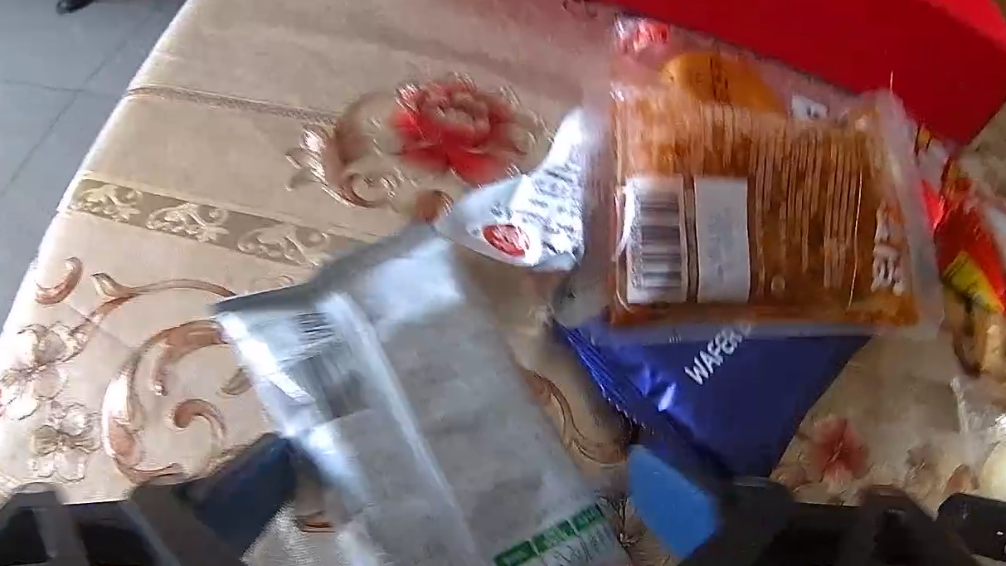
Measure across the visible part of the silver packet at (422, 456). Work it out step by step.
Real size ≈ 5.6 cm
Endpoints: (326, 498), (538, 407)
Size in the image = √((538 - 326)² + (498 - 407)²) = 231 px
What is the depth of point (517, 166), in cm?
21.0
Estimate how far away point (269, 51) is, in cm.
23.1
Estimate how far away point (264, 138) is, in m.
0.207
